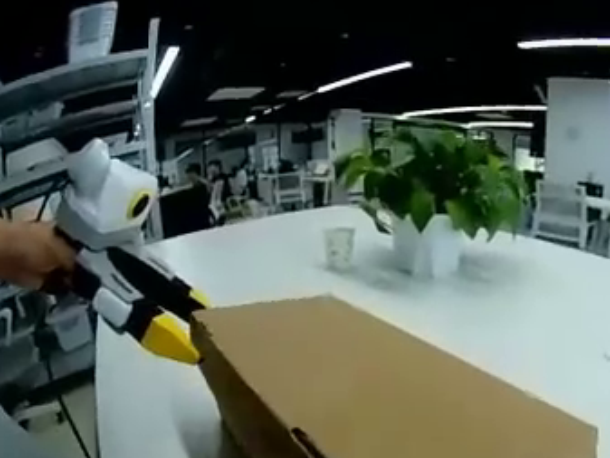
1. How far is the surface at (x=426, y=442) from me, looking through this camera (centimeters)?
12.0
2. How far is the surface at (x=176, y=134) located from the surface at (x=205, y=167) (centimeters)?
93.8
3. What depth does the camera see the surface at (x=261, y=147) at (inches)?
257.6
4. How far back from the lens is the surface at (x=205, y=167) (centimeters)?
644.5
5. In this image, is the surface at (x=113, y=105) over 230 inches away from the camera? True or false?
false
